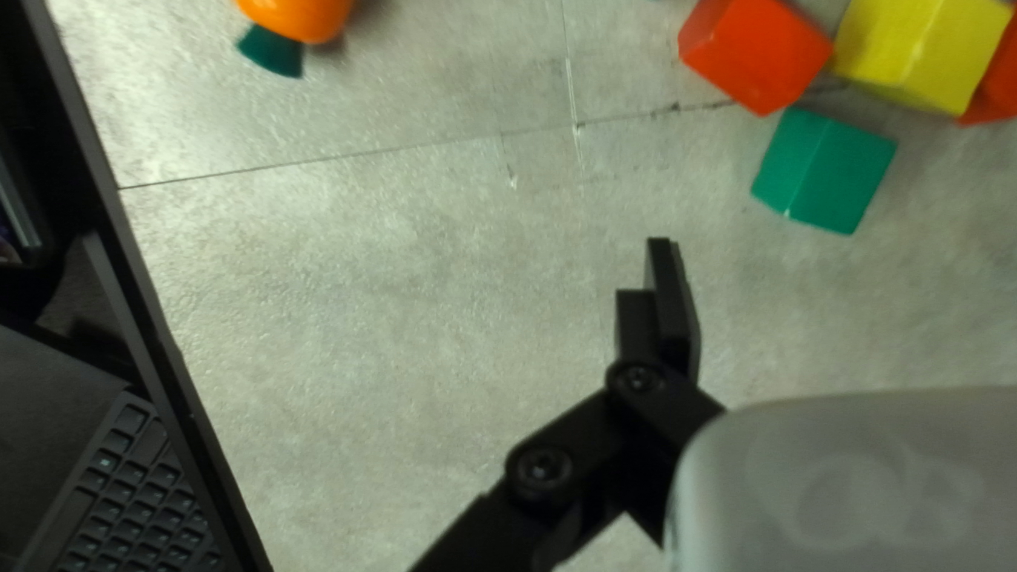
What's the camera's distance to the yellow block at (922, 26)? In centimeters, please. Roughly is fine. Say it as you would aloud.
Answer: Twenty-two centimetres
The green block at (825, 162) less wide than 7 centimetres? Reply YES or NO.
Answer: YES
Tell me the distance from the viewpoint to the green block at (825, 162). In centimeters, please. Roughly is fine. Say it as you would aloud.
Answer: Twenty-four centimetres
